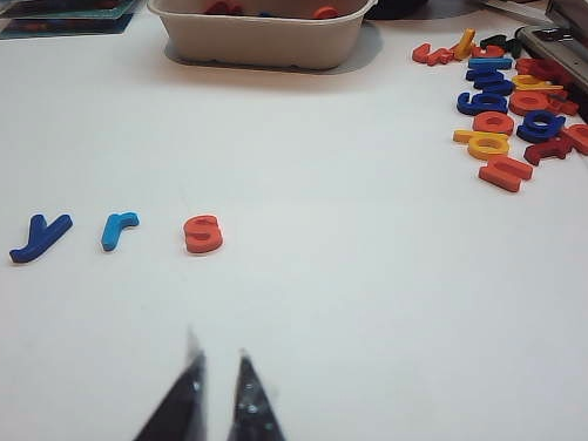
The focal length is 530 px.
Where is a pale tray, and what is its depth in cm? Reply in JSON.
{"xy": [263, 19], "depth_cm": 40.6}
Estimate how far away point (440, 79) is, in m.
0.410
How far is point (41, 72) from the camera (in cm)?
46.6
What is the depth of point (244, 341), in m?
0.236
